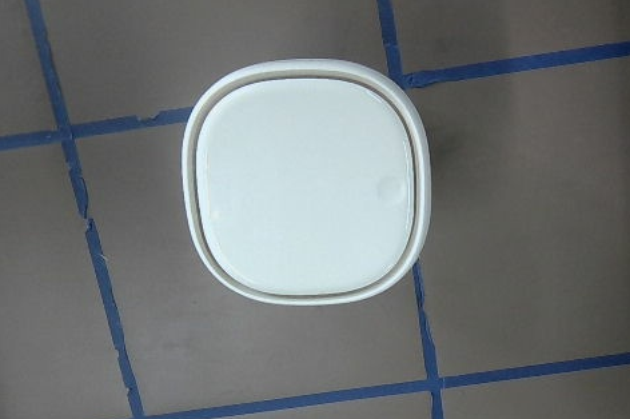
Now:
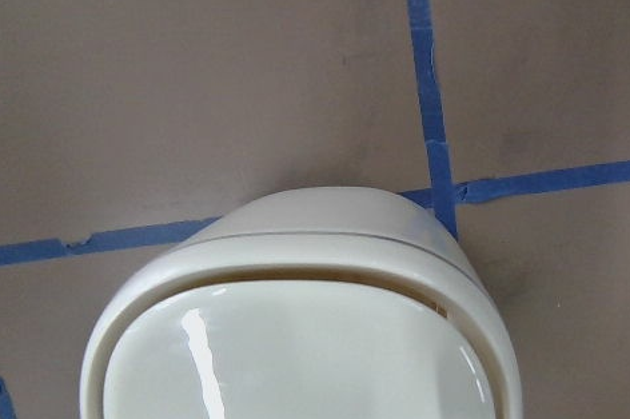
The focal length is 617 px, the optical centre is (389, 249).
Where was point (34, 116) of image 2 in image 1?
[121, 29]
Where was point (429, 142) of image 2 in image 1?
[386, 45]
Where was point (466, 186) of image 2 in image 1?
[412, 75]
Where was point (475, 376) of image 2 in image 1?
[402, 134]
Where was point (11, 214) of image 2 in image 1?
[103, 98]
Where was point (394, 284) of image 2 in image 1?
[357, 82]
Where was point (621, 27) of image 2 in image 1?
out of view
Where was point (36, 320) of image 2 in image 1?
[118, 175]
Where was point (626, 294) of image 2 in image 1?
[523, 151]
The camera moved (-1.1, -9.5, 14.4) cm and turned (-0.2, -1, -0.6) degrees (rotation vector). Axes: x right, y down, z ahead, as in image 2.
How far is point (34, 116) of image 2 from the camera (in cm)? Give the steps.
In image 1: (121, 29)
Lens distortion: small
With the camera's turn undone = (121, 29) rotated by (0.2, 1, 0.6) degrees = (136, 25)
Parallax in x = 136 - 34 = 102 px
Pixels from centre = 136 - 389 = -253 px
Depth = (focal length × move right - pixels from centre × move ahead) / parallax = (617 × (-1.1) - (-253) × 14.4) / 102 = (-678.7 - (-3643.2)) / 102 = 2964.5 / 102 = 29.1 cm
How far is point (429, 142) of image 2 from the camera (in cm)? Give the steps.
In image 1: (386, 45)
Lens distortion: small
With the camera's turn undone = (386, 45) rotated by (0.2, 1, 0.6) degrees = (399, 43)
Parallax in y = 43 - 142 = -99 px
Pixels from centre = 43 - 249 = -206 px
Depth = (focal length × move down - pixels from centre × move ahead) / parallax = (617 × (-9.5) - (-206) × 14.4) / (-99) = (-5861.5 - (-2966.4)) / (-99) = -2895.1 / (-99) = 29.2 cm
